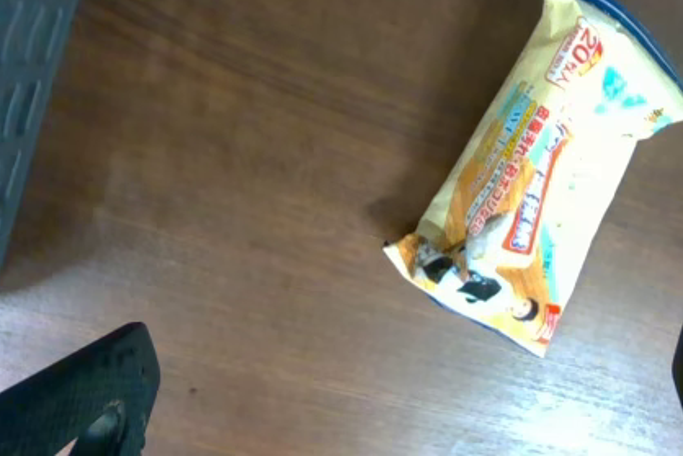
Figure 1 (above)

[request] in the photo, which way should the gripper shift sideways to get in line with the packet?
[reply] right
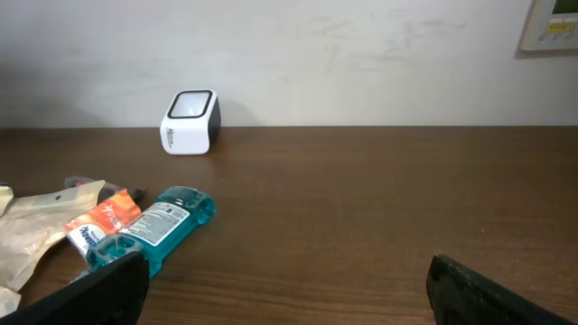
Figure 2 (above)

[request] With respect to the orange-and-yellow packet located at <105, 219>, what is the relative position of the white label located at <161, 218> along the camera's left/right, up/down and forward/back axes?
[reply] 6.1 cm to the right, 0.1 cm up, 0.6 cm forward
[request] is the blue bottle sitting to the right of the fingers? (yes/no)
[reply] no
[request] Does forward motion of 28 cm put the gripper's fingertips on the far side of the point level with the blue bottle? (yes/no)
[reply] yes
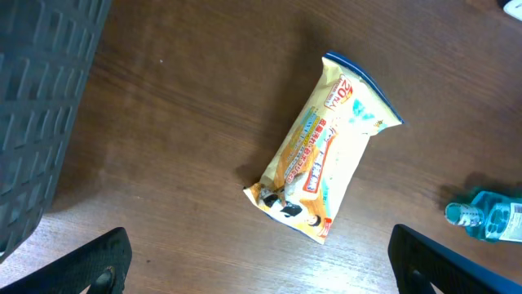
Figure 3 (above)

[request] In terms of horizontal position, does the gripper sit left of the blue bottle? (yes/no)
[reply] yes
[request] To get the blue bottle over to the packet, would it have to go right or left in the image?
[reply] left
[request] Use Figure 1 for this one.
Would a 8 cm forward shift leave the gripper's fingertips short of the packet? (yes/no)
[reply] yes
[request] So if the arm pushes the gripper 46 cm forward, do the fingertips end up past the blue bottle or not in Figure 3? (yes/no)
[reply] yes
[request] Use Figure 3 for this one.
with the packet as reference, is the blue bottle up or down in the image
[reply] down
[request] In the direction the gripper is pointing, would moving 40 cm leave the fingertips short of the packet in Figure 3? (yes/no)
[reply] no
